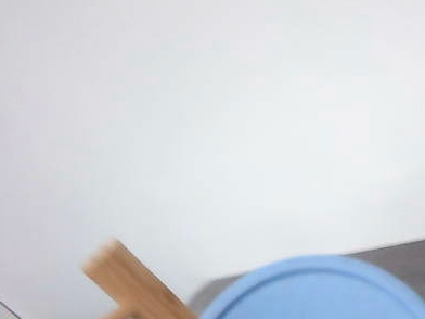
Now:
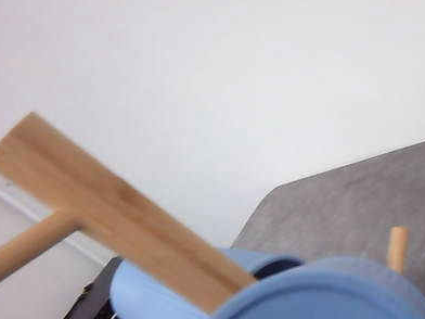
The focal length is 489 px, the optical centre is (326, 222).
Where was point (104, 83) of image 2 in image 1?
[57, 175]
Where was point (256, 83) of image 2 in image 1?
[207, 192]
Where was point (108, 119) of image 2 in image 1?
[51, 207]
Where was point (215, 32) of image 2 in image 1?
[177, 148]
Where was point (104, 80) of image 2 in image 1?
[57, 173]
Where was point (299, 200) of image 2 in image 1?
hidden
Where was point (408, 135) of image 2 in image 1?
[335, 248]
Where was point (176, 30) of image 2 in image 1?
[141, 142]
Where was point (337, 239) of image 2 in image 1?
out of view
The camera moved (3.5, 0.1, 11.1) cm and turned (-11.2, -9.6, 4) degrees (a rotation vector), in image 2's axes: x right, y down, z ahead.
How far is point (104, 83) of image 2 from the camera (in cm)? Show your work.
Same point in image 1: (57, 175)
Lens distortion: small
Without the rotation = (57, 175) rotated by (11.2, 9.6, -4) degrees = (143, 98)
Shift in x = 143 - 104 = 39 px
Pixels from centre = 143 - 326 = -183 px
Depth = (focal length · move right - pixels from centre · move ahead) / shift = (489 · 3.5 - (-183) · 11.1) / 39 = (1711.5 - (-2031.3)) / 39 = 3742.8 / 39 = 96.0 cm
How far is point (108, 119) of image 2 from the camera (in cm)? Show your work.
Same point in image 1: (51, 207)
Lens distortion: small
Without the rotation = (51, 207) rotated by (11.2, 9.6, -4) degrees = (143, 130)
Shift in x = 143 - 108 = 35 px
Pixels from centre = 143 - 326 = -183 px
Depth = (focal length · move right - pixels from centre · move ahead) / shift = (489 · 3.5 - (-183) · 11.1) / 35 = (1711.5 - (-2031.3)) / 35 = 3742.8 / 35 = 106.9 cm
